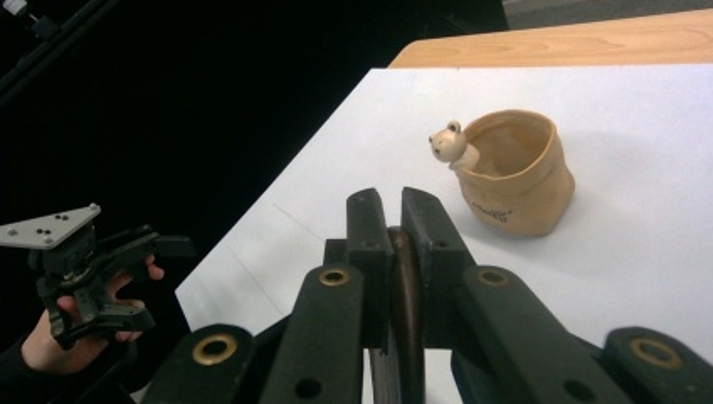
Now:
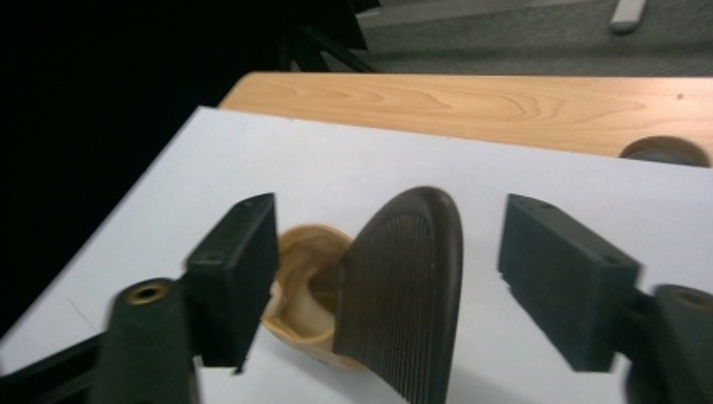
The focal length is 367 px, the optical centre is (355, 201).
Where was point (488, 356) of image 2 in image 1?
[659, 223]
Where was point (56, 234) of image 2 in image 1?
[233, 186]
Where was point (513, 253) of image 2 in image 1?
on the gripper
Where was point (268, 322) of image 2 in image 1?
[468, 170]
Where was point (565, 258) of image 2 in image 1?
on the gripper
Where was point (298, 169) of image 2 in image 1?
[466, 104]
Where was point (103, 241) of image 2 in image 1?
[296, 166]
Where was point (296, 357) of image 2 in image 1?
[470, 231]
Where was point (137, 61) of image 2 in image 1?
[303, 47]
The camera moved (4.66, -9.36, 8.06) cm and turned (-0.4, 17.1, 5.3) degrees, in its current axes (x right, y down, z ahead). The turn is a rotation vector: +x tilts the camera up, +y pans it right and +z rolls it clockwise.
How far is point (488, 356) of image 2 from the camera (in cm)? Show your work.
Match in image 1: (659, 223)
Lens distortion: small
With the camera's turn undone = (659, 223) rotated by (0.4, -17.1, -5.3) degrees = (508, 198)
Parallax in y = 198 - 356 = -158 px
Pixels from centre = 198 - 201 = -3 px
Depth = (focal length · move down - pixels from centre · move ahead) / parallax = (367 · (-9.36) - (-3) · 8.06) / (-158) = (-3435.12 - (-24.18)) / (-158) = -3410.94 / (-158) = 21.6 cm
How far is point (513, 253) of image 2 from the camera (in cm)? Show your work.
Match in image 1: it moves with the camera, so can't triangulate
Depth by eye ≈ 9.6 cm
